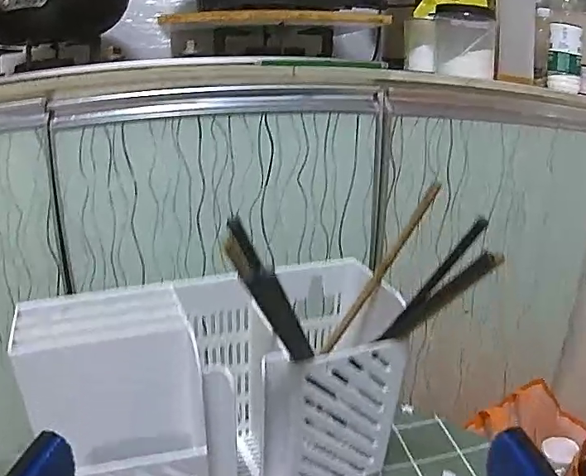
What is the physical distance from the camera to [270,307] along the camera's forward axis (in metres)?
0.239

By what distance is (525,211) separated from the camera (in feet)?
2.559

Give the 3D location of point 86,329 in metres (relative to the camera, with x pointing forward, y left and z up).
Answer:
(0.269, 0.117, -0.050)

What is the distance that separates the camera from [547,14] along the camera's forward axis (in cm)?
80.9

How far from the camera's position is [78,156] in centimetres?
63.3

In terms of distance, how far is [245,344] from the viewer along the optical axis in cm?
36.3

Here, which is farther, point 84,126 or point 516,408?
point 516,408

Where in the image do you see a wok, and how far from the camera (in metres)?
(45, 6), 0.718 metres

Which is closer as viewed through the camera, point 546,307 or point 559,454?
point 559,454

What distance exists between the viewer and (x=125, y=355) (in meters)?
0.267

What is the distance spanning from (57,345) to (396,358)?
206mm

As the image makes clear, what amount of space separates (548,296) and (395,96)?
473mm

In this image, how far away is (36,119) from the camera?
603 mm

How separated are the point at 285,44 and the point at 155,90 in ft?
1.342

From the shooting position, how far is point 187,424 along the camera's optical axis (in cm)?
28.6

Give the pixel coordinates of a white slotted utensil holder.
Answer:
[194,411]

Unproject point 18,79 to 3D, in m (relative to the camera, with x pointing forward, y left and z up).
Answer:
(0.659, 0.404, 0.248)

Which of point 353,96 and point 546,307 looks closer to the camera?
point 353,96

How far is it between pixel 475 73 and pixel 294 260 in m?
0.411
